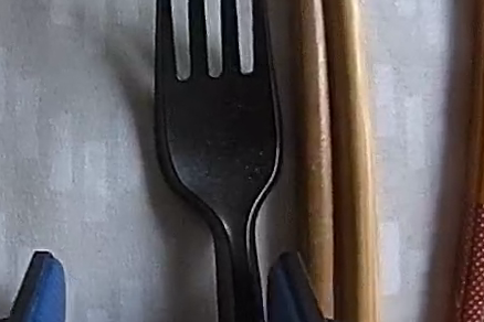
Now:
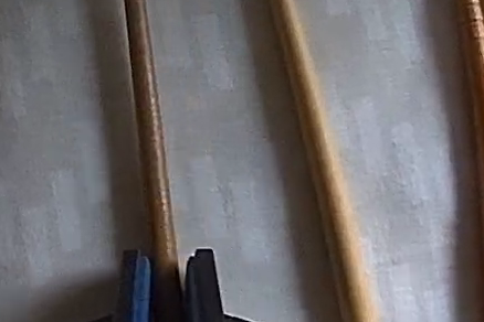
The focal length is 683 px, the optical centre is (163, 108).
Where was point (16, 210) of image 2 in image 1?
out of view
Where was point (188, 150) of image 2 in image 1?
out of view
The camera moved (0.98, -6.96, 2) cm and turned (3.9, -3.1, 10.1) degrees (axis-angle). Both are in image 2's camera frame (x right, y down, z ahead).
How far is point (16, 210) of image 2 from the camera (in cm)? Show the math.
Match in image 1: out of view, so can't triangulate
Depth ≈ 13.4 cm
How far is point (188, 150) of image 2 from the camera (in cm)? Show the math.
Match in image 1: out of view, so can't triangulate
Depth ≈ 13.6 cm
